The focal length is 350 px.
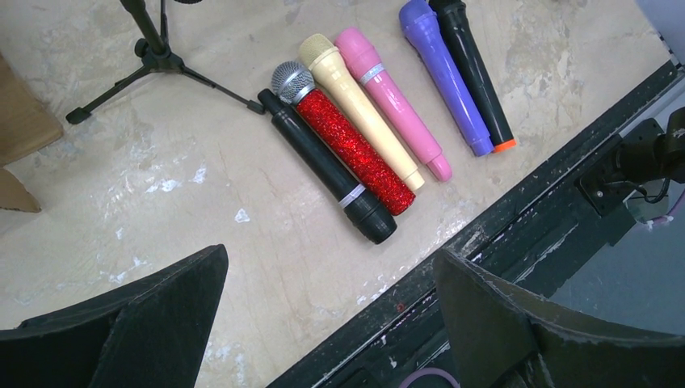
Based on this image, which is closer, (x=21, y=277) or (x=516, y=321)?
(x=516, y=321)

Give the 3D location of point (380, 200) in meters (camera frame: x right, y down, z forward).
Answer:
(0.042, 0.006, 0.430)

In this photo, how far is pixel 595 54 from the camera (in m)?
0.579

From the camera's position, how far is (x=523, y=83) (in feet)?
1.765

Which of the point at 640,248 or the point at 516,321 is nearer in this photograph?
the point at 516,321

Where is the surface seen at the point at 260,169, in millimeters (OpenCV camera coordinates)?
(-107, -32, 431)

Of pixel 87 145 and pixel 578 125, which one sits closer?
pixel 87 145

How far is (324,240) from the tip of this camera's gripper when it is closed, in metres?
0.291

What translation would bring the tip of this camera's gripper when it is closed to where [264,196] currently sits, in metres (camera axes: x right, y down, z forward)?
(-0.094, -0.023, 0.280)

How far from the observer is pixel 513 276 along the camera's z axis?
18.93 inches

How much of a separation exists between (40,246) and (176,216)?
13.8 centimetres

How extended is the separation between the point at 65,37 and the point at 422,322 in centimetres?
55.2

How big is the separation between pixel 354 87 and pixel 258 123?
12.8cm

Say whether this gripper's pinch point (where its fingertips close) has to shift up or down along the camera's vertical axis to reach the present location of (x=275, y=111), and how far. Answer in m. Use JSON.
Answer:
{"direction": "up", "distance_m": 0.125}

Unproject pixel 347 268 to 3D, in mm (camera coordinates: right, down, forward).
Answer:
(1, 92, 438)

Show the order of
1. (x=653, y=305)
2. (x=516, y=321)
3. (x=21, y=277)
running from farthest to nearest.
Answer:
(x=653, y=305)
(x=21, y=277)
(x=516, y=321)

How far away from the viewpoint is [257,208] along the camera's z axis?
0.424 metres

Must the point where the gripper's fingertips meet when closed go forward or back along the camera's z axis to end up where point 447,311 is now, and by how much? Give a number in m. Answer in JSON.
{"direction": "back", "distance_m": 0.020}

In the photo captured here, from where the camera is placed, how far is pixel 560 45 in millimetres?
566

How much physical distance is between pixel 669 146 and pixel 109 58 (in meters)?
0.710

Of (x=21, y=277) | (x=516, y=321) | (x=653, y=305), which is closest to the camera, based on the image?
(x=516, y=321)

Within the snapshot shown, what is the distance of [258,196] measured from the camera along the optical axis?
16.79 inches

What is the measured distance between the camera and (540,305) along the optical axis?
0.084 m

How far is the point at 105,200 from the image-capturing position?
0.389 metres

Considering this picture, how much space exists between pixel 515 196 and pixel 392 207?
20.7 cm

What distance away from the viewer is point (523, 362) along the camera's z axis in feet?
0.244

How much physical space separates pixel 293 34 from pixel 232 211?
250mm
